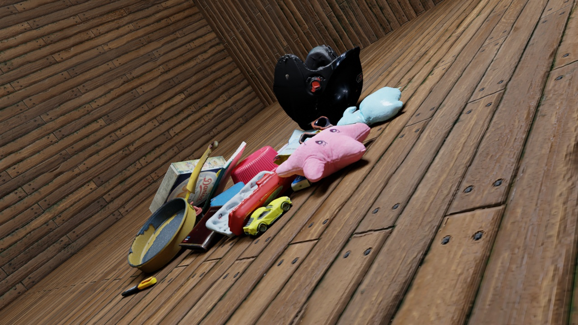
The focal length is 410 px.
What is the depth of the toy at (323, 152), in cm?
78.2
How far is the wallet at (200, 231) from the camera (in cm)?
89.6
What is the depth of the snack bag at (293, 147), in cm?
108.1
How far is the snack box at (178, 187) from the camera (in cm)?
116.6
